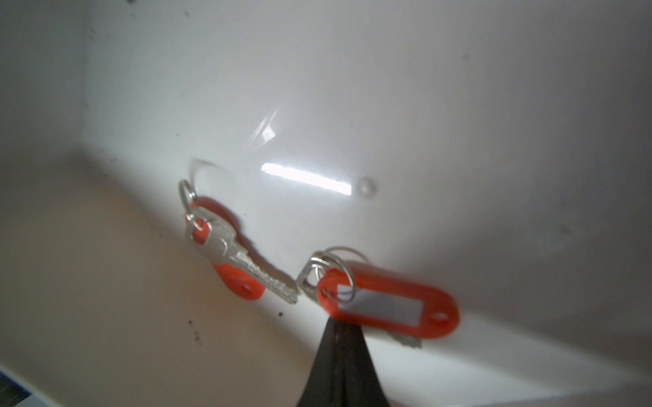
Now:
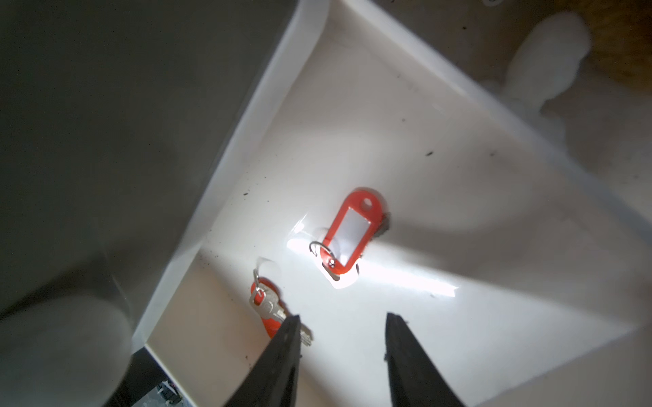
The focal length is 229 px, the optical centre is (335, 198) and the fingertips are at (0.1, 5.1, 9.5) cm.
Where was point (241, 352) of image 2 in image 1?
[186, 314]
